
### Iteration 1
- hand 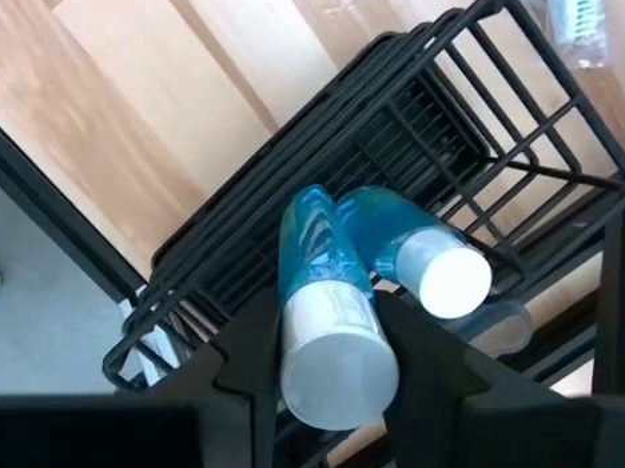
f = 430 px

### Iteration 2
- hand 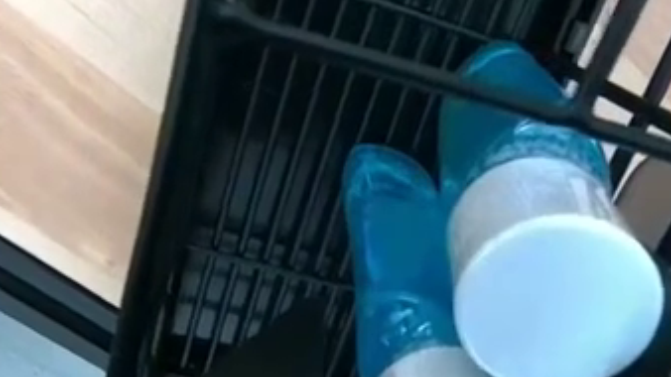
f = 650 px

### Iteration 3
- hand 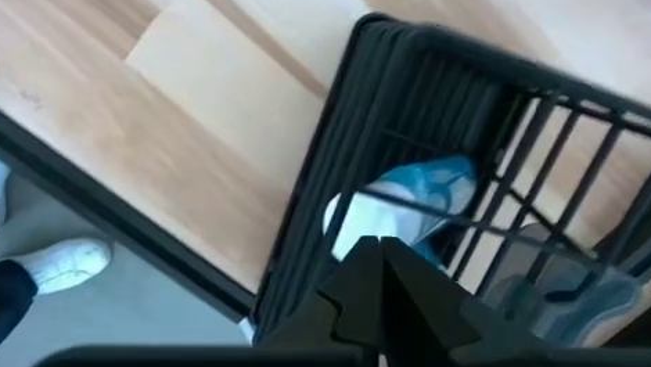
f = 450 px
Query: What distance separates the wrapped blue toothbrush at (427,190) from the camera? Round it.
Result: The wrapped blue toothbrush at (427,190) sits about 16 cm away.
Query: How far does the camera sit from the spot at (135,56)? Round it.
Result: Roughly 19 cm from the viewpoint.
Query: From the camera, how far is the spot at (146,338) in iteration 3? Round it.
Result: Roughly 122 cm.
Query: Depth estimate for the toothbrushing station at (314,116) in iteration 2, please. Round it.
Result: 16 cm or so.
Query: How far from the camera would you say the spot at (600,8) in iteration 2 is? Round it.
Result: Depth: 15 cm.
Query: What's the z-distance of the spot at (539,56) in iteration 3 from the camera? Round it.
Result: Its depth is about 19 cm.
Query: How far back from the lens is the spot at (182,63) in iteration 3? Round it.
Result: Its depth is about 19 cm.
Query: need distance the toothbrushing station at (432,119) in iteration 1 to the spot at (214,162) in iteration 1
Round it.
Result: ~11 cm
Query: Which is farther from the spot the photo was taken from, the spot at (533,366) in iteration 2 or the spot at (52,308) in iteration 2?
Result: The spot at (52,308) in iteration 2 is more distant.
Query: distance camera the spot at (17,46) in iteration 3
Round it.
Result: Maybe 19 cm.
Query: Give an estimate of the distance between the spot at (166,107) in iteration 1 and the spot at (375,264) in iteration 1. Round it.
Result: It comes to 12 cm.
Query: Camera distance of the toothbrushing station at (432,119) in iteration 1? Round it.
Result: Estimated at 21 cm.
